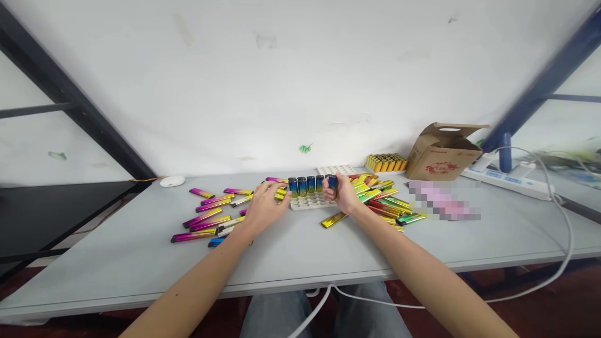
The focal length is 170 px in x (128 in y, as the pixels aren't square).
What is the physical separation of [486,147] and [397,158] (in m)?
0.36

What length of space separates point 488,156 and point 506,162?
11.3cm

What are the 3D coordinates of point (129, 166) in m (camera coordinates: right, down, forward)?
(-0.501, -0.010, 0.529)

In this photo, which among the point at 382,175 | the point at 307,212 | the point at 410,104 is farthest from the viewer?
the point at 382,175

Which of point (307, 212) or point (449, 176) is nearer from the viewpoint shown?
point (307, 212)

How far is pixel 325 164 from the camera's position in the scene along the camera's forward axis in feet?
1.97

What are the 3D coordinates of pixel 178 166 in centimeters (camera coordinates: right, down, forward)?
(-39.4, -1.2, 57.3)

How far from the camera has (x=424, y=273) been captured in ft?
0.74

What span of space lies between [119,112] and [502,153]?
1171 mm

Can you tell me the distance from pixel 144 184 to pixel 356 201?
0.65m

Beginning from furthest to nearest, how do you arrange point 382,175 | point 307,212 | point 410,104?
1. point 382,175
2. point 410,104
3. point 307,212

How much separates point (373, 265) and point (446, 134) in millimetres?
484

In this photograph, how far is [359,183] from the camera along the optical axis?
18.80 inches

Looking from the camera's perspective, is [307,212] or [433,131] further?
[433,131]

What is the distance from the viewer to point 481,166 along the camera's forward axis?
0.51 meters

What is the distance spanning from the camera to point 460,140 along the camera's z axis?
465 millimetres

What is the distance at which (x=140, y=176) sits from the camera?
1.833 ft

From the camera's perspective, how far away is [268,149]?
55.8cm

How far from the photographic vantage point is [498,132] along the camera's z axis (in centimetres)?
52.3

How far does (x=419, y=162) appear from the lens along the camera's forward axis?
478 millimetres

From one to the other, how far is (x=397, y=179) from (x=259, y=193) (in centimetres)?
41.0

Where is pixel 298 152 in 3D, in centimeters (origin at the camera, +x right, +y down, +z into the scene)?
(-0.7, -7.1, 55.8)
